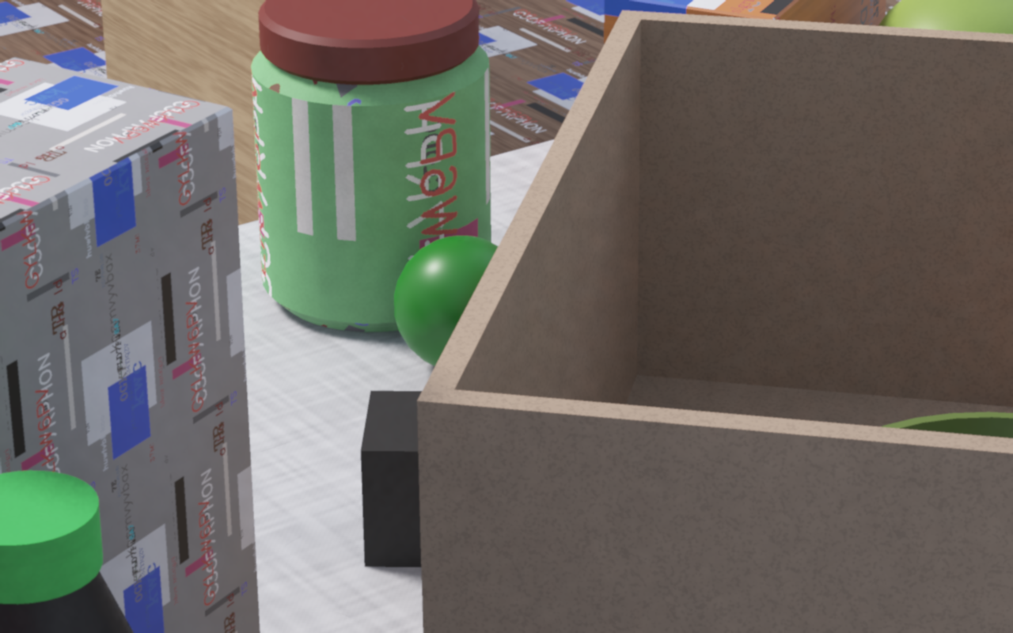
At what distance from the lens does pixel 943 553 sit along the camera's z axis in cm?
62.0

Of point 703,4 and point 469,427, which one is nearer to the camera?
point 469,427

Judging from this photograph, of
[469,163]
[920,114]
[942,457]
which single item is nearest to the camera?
[942,457]

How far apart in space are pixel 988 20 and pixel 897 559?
1.380 ft

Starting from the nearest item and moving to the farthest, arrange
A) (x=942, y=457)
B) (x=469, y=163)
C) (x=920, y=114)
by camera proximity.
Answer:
(x=942, y=457)
(x=920, y=114)
(x=469, y=163)

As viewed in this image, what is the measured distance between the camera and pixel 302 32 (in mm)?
902

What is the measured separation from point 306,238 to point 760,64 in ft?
0.540

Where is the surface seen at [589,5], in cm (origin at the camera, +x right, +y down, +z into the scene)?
(10.1, -38.2, 355.3)

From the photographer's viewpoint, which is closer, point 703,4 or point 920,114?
point 920,114

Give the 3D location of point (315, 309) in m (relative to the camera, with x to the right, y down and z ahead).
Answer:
(-0.062, -0.002, 0.935)

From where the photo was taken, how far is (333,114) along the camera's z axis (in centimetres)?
90.2

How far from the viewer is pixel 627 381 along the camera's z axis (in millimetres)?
886

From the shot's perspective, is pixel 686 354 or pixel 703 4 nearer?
pixel 686 354

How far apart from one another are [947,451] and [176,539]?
0.176 m

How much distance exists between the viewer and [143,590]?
652 millimetres

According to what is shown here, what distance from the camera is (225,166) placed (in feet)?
2.107

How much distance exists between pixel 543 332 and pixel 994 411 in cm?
20.0

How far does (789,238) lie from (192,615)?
0.895 feet

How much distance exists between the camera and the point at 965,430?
77.6cm

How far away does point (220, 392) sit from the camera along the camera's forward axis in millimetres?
660

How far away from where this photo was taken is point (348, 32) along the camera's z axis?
2.958ft

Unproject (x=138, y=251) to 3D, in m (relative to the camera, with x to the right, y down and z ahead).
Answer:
(-0.079, -0.014, 0.622)
